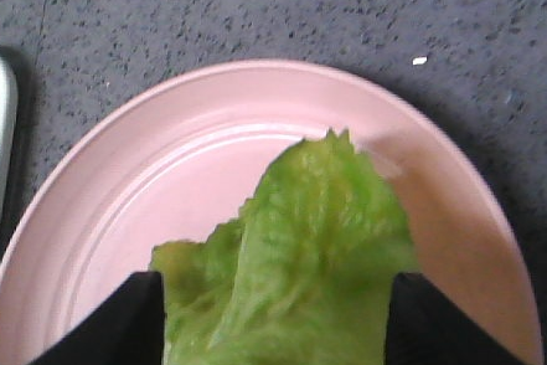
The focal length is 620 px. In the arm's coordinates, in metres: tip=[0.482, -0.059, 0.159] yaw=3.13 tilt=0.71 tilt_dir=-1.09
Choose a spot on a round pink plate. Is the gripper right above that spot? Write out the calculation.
Round pink plate: at (170, 165)
Going straight down, the gripper lands at: (331, 320)
Error right in the picture: about -0.080 m
Error up in the picture: about 0.057 m
Picture right, in the arm's axes = (cos(yaw), sin(yaw)) = (cos(3.13), sin(3.13)) = (-1.000, 0.012)
Picture up, in the arm's axes = (-sin(yaw), cos(yaw)) = (-0.012, -1.000)
Move = error right * picture right + error up * picture up = -0.080 * (-1.000, 0.012) + 0.057 * (-0.012, -1.000) = (0.079, -0.058) m
Goal = tip + move = (0.482, -0.059) + (0.079, -0.058) = (0.561, -0.117) m
Length of the move = sqrt(0.079^2 + (-0.058)^2) = 0.098 m
Lined up (within 0.02 m)? 0.098 >= 0.02, so no
